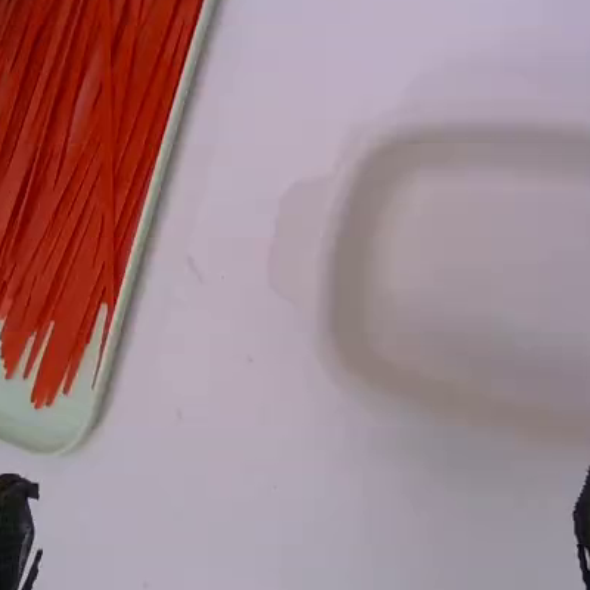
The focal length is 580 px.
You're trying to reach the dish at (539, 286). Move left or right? right
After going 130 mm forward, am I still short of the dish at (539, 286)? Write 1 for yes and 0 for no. 1
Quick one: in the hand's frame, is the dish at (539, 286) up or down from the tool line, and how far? down by 47 mm
